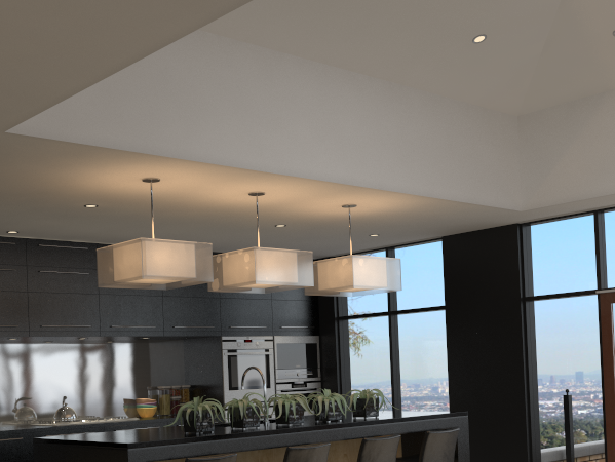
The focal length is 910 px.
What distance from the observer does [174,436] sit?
17.6 ft

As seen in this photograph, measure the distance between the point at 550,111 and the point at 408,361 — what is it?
3.05 meters

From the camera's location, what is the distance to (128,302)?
28.6 ft

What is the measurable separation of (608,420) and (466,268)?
204 cm

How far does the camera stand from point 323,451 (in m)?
5.82

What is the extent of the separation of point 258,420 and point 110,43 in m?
3.07

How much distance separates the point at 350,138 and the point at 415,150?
2.30 feet

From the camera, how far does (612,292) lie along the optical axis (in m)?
7.80

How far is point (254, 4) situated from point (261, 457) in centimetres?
302

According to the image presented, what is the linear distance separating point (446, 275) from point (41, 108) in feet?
18.0

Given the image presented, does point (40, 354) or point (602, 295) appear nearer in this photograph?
point (602, 295)

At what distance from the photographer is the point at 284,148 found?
20.1ft

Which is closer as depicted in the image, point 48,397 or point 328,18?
point 328,18

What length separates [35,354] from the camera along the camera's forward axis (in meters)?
8.68

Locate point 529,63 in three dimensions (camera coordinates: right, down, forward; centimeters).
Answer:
(169, -126, 723)

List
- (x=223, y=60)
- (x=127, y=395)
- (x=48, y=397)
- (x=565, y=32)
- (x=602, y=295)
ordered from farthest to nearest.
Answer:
(x=127, y=395)
(x=48, y=397)
(x=602, y=295)
(x=565, y=32)
(x=223, y=60)

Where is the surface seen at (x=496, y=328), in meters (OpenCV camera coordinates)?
(1.79, 0.92, 8.62)

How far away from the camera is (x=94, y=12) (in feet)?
11.0

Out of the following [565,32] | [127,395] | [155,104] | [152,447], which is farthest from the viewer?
[127,395]

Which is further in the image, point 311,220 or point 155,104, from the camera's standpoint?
point 311,220

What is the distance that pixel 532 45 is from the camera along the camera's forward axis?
22.9 feet

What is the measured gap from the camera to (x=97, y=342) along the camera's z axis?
917 cm

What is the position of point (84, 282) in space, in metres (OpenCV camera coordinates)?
(-2.07, 0.48, 8.41)
